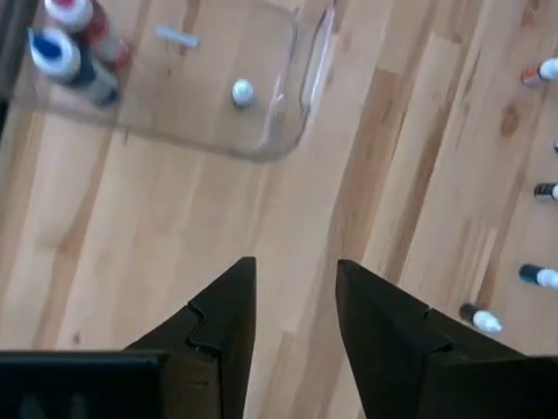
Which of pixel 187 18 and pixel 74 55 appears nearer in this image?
pixel 74 55

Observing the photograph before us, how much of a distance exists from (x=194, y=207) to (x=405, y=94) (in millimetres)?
237

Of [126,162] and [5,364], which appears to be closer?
[5,364]

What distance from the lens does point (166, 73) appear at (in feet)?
1.15

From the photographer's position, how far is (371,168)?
1.248ft

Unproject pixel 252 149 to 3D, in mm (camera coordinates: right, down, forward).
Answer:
(-26, -58, 365)

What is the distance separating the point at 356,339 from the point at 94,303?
1.109 feet

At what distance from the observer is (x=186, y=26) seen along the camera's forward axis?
13.82 inches

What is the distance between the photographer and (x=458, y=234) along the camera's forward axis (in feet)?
1.30

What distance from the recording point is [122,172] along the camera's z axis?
35.3cm

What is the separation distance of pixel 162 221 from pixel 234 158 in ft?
0.30

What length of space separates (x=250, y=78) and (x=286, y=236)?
0.515ft

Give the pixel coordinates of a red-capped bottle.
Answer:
[70, 11]

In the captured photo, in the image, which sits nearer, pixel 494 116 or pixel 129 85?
pixel 129 85

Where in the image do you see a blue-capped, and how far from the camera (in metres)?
(51, 49), 0.242 metres

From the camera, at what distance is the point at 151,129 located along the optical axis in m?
0.35

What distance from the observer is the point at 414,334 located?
0.07 m

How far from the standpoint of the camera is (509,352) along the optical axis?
2.38 inches

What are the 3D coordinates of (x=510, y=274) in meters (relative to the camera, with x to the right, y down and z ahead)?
(0.248, 0.069, 0.406)
